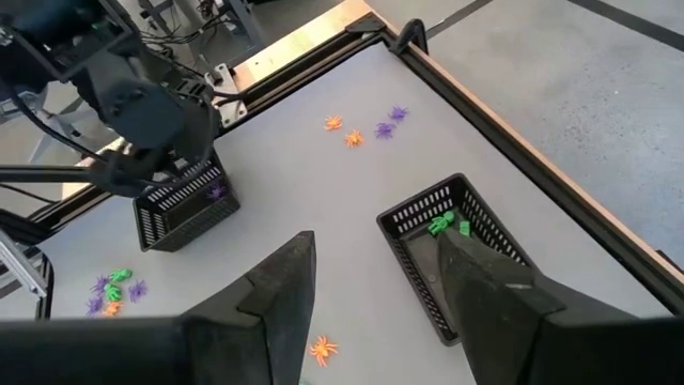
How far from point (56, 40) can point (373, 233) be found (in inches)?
14.98

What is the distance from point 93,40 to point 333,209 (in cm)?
32.3

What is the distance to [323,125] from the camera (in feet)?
1.888

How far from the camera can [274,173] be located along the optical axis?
0.555m

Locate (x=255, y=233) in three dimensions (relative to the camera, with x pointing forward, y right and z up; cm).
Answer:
(51.0, -12.2, -6.3)

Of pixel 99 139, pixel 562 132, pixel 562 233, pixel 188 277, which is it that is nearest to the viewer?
pixel 562 233

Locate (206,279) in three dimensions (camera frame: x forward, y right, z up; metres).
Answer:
(0.495, -0.189, -0.127)

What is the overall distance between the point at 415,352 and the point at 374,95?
38.8 cm

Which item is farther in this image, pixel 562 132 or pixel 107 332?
pixel 562 132

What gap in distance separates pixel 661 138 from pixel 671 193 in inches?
9.23

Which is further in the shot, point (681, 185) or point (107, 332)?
point (681, 185)

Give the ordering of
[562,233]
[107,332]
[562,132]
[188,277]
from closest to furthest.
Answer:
[107,332] < [562,233] < [188,277] < [562,132]

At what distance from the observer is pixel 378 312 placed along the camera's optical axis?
40.2 centimetres

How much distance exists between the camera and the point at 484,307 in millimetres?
77

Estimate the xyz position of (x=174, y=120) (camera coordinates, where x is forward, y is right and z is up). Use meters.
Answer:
(0.331, -0.157, 0.067)

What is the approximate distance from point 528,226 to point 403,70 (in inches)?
12.75

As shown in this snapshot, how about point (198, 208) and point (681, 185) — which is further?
point (681, 185)

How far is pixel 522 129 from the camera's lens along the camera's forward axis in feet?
4.803

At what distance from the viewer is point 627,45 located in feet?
5.005

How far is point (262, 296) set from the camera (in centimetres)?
6.4

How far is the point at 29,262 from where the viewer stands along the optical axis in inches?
22.70

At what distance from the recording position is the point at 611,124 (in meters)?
1.356

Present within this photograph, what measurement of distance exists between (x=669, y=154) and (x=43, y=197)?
6.099 ft
